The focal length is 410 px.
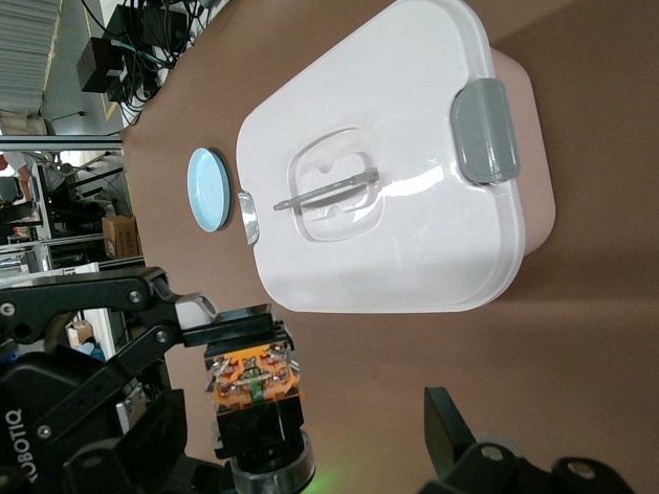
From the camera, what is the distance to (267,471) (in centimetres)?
16.2

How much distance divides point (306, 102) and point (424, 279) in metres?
0.206

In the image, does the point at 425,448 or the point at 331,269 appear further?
the point at 425,448

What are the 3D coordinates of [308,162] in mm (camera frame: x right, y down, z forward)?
(-21, -84, 406)

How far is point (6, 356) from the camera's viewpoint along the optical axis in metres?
0.161

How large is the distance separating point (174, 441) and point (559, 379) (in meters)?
0.390

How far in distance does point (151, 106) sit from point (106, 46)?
20.0cm

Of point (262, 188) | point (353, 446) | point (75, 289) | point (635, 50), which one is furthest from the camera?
point (353, 446)

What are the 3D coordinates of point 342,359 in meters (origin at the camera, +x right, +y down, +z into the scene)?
(0.020, 0.183, 0.657)

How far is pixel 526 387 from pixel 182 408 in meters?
0.395

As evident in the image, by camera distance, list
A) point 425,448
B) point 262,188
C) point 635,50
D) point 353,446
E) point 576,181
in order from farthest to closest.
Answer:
point 353,446, point 425,448, point 262,188, point 576,181, point 635,50

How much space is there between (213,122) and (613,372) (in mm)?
805

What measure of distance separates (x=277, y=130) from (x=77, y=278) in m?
0.308

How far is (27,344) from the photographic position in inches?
6.24

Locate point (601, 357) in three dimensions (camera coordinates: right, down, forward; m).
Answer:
(0.250, 0.101, 0.367)

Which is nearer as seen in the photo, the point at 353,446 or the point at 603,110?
the point at 603,110

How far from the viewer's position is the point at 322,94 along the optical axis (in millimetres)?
372

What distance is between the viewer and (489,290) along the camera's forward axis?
0.908ft

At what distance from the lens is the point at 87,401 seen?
6.22 inches

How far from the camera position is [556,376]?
1.315 feet

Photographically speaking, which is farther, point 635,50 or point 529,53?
point 529,53

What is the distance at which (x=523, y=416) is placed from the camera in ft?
1.427

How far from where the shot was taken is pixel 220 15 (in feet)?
2.538
